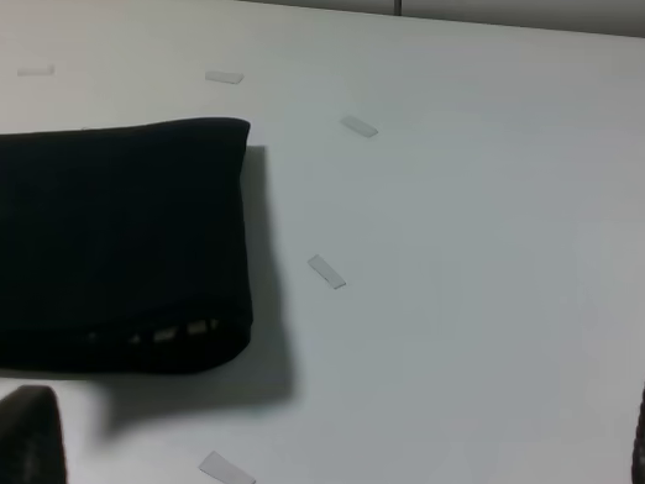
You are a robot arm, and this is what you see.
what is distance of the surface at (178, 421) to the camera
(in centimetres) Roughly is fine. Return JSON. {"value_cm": 43}
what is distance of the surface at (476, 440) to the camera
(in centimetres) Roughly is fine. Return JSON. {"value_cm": 41}
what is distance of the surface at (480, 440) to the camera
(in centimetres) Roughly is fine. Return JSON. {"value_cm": 41}
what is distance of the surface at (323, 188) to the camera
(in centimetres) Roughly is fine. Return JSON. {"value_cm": 55}
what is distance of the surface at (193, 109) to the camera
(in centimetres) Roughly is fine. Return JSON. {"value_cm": 62}
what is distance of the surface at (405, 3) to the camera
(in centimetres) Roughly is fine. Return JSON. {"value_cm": 69}
